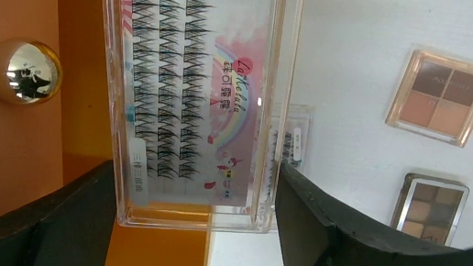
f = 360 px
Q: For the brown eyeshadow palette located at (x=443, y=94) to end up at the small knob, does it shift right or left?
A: Left
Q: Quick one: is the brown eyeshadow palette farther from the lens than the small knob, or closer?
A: Farther
